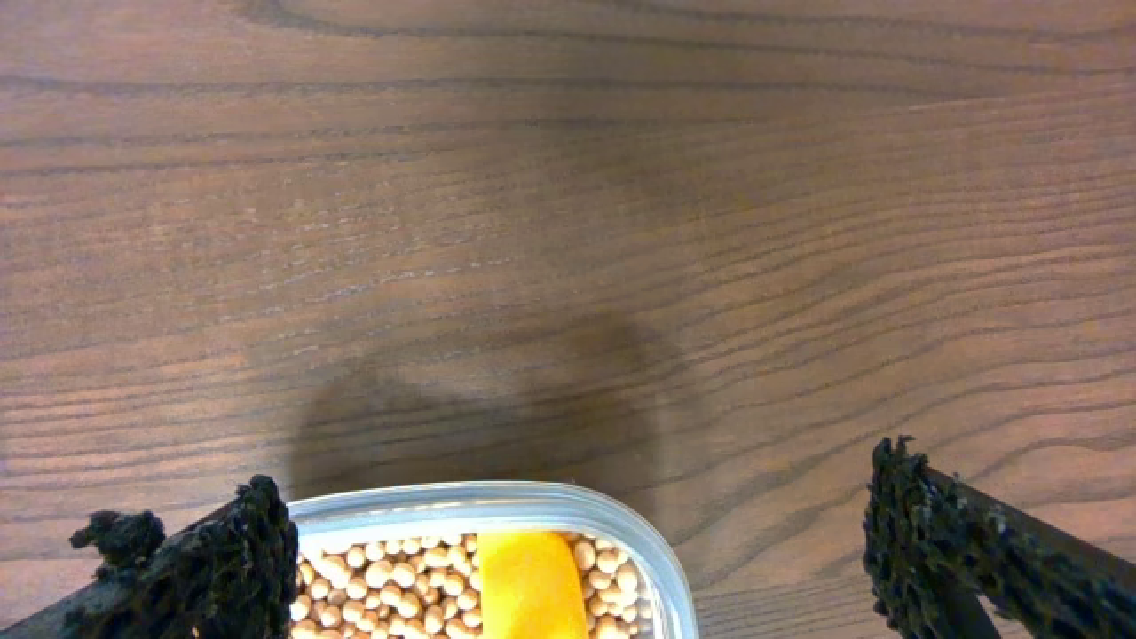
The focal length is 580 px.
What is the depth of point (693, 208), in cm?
23.9
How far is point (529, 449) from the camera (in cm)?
23.4
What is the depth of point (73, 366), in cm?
22.4
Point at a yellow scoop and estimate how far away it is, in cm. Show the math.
Position in the image: (529, 577)
Edges: (483, 585), (579, 585)
Size in the image = 579 − 483 = 96 px
Physical size ≈ 2.9 cm
Distance = focal length × physical size / size in the image = 580 × 2.9 / 96 = 17.5 cm
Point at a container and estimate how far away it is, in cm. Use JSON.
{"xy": [467, 506], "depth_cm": 16.2}
